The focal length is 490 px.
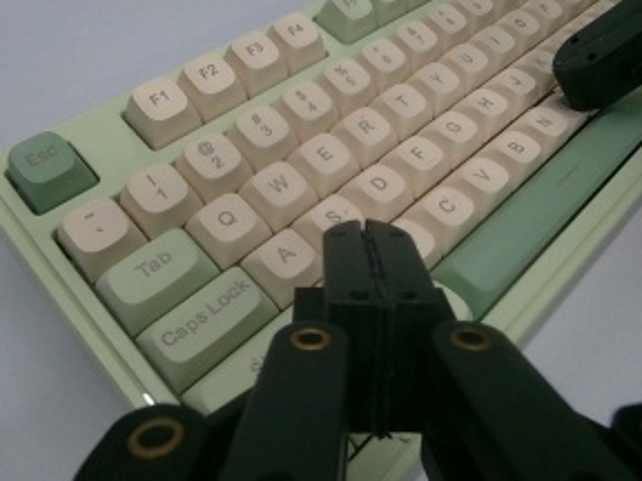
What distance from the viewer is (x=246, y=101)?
0.165 meters

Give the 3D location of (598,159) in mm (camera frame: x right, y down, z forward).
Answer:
(94, -28, 164)

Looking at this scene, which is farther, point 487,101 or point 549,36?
point 549,36

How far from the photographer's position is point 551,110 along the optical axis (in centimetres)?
17.4

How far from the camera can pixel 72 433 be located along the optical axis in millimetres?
130

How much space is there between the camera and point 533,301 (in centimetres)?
13.9

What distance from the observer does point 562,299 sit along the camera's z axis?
165mm

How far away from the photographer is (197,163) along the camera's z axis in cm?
14.0

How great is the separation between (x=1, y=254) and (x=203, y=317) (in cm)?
8.6

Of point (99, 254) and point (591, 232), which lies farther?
point (591, 232)

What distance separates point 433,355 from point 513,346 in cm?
1.1

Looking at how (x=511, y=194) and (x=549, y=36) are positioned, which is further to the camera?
(x=549, y=36)

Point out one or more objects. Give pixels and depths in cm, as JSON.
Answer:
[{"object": "long green space bar", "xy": [551, 177], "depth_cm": 15.8}, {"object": "key", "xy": [293, 259], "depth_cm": 13.0}]

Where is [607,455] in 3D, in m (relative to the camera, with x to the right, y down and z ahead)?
(0.030, 0.023, 0.052)

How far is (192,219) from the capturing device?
135 mm

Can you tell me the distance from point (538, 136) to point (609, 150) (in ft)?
0.085

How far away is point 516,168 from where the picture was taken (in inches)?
6.20

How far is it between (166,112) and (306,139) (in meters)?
0.044
